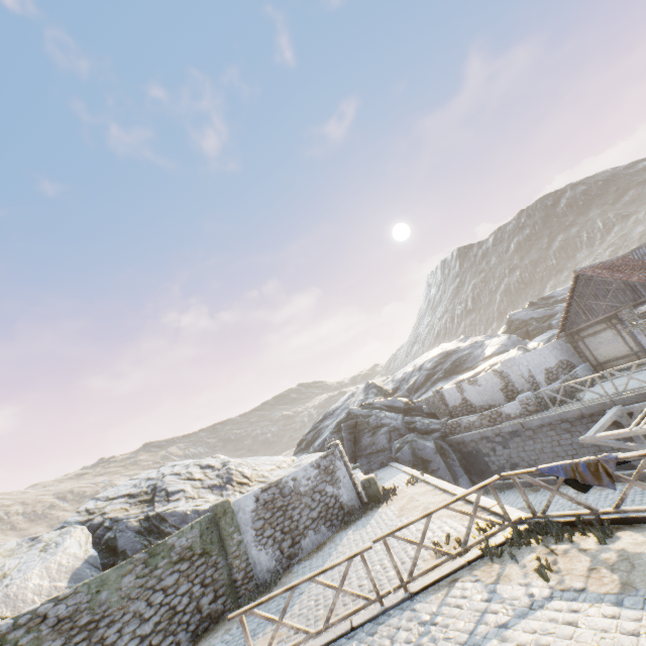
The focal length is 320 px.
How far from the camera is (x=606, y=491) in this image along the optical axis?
549 inches

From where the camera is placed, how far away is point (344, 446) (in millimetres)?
26109

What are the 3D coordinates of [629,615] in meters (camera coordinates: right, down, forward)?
(4.21, 4.02, 4.44)

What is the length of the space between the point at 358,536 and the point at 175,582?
6.26 meters

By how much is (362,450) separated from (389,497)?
10.5 metres

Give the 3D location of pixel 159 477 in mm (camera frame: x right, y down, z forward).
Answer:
(-10614, 10088, 21031)

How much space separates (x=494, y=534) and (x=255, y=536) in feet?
27.8

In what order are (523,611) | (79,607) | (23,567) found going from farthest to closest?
(23,567)
(79,607)
(523,611)

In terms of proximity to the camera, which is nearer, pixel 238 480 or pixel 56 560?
pixel 56 560

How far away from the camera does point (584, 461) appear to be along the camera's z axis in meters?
6.62

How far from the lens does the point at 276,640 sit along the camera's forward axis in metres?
7.79

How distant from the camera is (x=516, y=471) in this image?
770 centimetres

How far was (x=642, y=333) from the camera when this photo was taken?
17.4 meters

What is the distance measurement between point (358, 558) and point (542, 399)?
13.7 meters

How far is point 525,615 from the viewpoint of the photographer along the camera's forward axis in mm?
5223

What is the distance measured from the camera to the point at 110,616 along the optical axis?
9141 millimetres

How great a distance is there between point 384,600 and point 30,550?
13.4m

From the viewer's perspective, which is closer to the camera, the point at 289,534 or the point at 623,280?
the point at 289,534

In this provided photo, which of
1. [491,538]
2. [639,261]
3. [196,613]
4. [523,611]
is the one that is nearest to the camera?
[523,611]

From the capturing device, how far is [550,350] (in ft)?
65.6

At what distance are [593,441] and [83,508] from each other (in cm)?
2465

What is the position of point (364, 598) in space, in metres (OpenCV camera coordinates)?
(0.92, 6.07, 7.12)

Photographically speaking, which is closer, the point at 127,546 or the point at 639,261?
the point at 127,546
